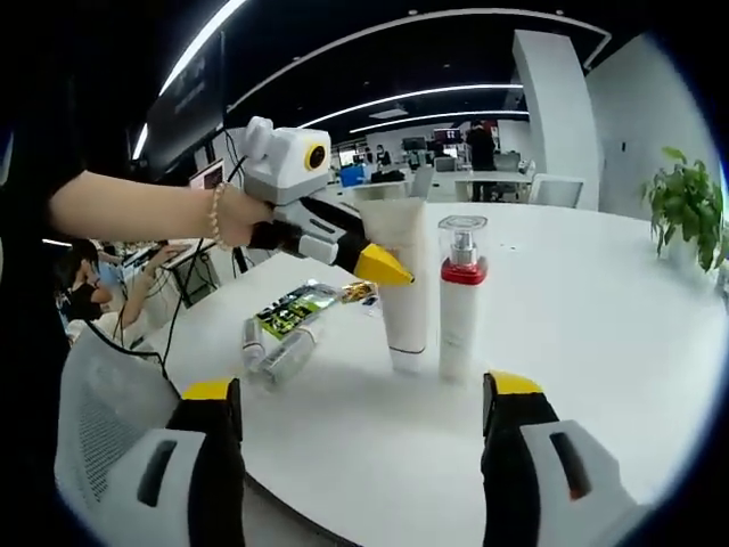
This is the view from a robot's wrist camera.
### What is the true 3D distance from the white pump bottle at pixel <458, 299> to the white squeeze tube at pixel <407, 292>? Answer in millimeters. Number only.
48

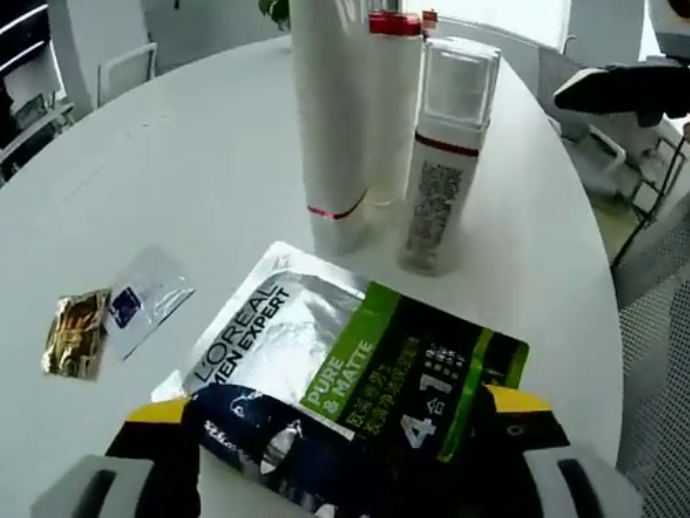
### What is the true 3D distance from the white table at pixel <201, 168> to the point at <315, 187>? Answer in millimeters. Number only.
173

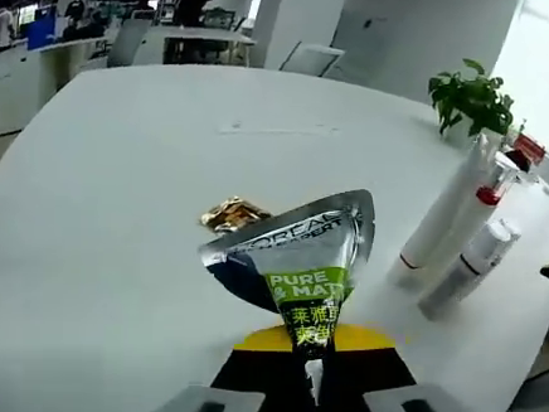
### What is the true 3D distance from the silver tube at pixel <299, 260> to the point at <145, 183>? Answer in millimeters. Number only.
277

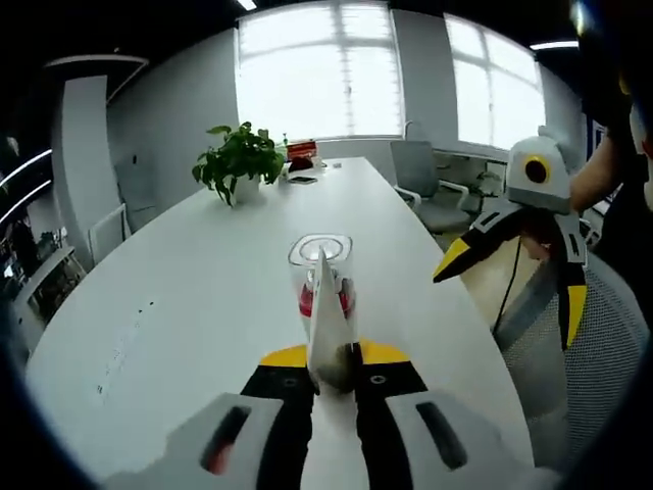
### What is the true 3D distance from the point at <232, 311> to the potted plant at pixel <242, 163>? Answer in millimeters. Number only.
584

